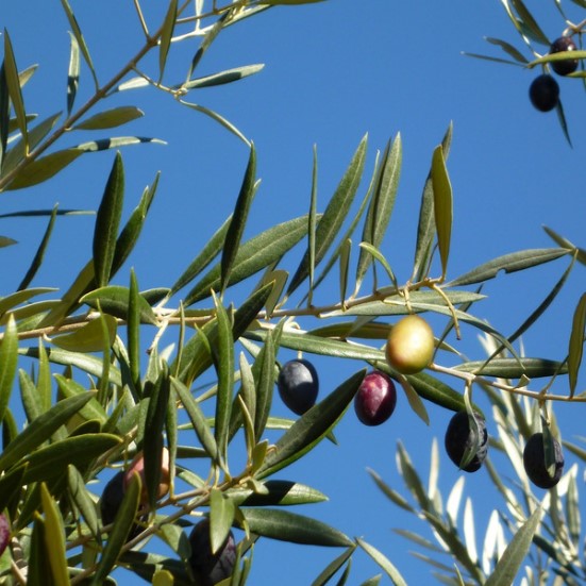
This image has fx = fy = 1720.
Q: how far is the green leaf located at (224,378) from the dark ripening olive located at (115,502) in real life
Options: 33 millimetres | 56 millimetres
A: 56 millimetres
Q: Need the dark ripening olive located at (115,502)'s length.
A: 21 millimetres
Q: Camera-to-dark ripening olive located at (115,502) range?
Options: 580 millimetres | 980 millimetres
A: 580 millimetres
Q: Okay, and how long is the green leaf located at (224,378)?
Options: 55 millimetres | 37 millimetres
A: 55 millimetres
